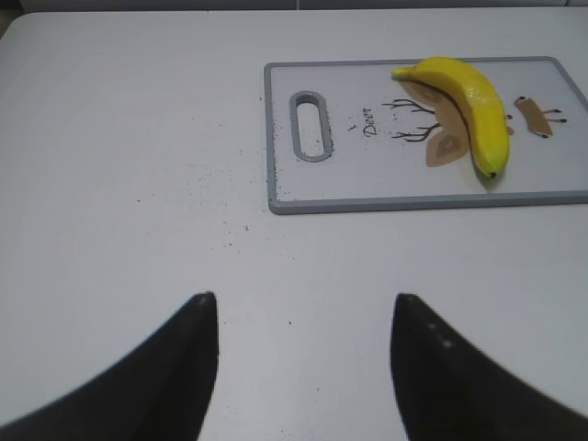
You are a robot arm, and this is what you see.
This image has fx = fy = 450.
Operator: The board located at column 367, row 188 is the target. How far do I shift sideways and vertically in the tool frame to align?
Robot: right by 65mm and down by 63mm
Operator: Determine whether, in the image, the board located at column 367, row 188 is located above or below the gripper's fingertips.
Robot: above
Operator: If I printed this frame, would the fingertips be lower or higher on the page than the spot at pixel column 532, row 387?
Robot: higher
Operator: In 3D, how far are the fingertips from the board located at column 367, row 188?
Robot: 327mm
